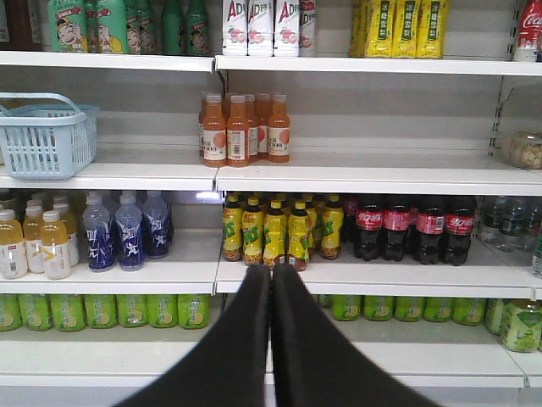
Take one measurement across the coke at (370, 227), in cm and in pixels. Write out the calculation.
Real size ≈ 7.2 cm
Edges: (356, 226), (380, 228)
Size in pixels = √((380 − 356)² + (228 − 226)²) = 24 px
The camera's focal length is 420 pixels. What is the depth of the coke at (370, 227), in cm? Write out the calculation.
Distance = focal length × real size / size in pixels = 420 × 7.2 / 24 = 126.0 cm
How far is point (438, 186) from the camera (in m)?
1.074
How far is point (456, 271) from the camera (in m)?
1.246
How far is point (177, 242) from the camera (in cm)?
138.1
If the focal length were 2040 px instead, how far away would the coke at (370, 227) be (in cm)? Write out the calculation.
Distance = focal length × real size / size in pixels = 2040 × 7.2 / 24 = 612.0 cm
